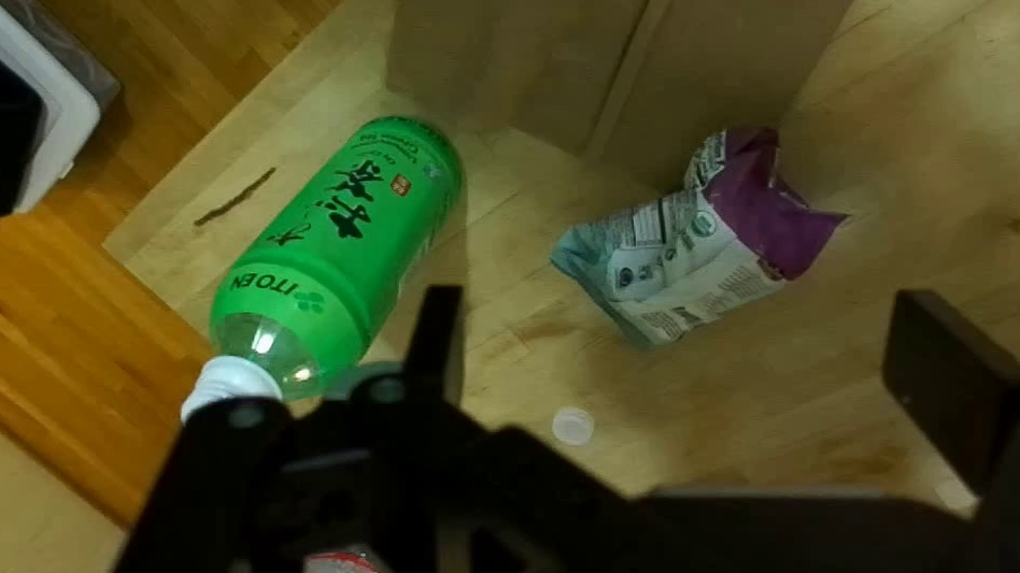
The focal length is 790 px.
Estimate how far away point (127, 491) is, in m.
2.441
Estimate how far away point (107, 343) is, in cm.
207.9
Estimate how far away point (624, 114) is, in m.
0.395
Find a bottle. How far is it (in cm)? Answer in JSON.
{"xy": [305, 300], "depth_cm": 30.3}
